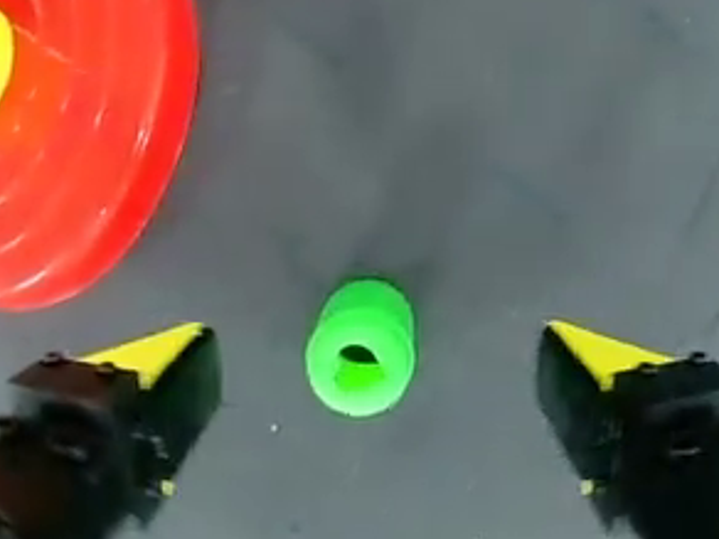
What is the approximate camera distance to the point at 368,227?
6.40 inches

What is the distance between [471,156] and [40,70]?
145mm

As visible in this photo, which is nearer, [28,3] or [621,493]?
[621,493]

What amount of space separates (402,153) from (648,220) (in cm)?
8.8

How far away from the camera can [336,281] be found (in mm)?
164

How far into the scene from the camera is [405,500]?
0.17 metres

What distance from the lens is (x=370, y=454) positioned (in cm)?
17.0

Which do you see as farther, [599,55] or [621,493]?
[599,55]

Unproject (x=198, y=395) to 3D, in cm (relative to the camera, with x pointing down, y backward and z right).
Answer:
(2.7, -10.4, -3.3)

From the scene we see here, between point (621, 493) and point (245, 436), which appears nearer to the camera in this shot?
point (621, 493)

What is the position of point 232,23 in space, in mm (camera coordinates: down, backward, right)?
(-80, -157, -44)

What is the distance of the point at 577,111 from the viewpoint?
15.6 cm

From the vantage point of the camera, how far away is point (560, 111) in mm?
156

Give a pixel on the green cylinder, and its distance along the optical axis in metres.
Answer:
(358, 348), 0.119 metres

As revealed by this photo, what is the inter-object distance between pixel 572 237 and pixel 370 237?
0.216 ft

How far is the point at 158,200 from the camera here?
163 millimetres

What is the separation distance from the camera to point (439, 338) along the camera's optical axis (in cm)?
16.5

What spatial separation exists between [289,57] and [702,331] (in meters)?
0.18
